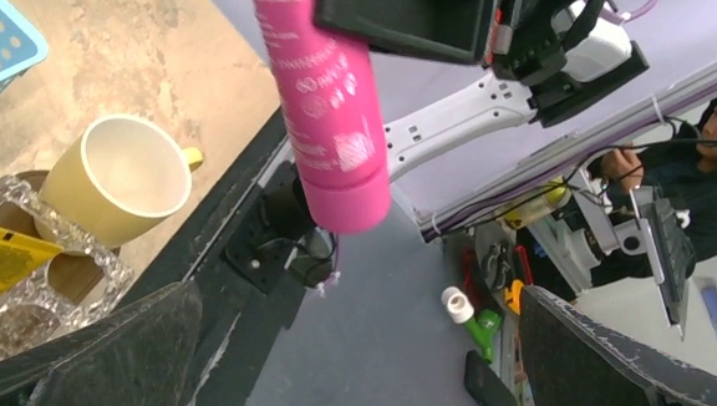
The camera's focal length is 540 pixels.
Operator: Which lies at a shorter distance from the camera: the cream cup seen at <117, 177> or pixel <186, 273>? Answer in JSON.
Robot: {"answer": "cream cup seen at <117, 177>"}
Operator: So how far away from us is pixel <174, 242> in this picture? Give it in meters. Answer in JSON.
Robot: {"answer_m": 0.544}
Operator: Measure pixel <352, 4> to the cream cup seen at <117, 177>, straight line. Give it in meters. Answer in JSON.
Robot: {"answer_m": 0.352}
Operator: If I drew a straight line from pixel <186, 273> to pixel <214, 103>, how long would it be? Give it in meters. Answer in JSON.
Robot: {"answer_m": 0.240}
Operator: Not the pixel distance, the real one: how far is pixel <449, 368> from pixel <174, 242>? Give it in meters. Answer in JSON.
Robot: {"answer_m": 0.472}
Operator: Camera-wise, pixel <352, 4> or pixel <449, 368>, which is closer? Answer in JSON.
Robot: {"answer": "pixel <352, 4>"}
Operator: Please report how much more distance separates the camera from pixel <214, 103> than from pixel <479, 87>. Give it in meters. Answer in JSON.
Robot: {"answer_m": 0.123}
